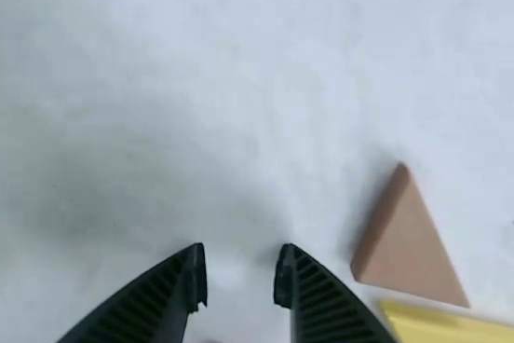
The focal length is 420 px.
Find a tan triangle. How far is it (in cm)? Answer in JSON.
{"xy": [407, 239], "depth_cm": 10.8}
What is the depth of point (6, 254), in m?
0.13
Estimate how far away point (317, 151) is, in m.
0.11
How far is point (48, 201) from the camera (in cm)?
12.0
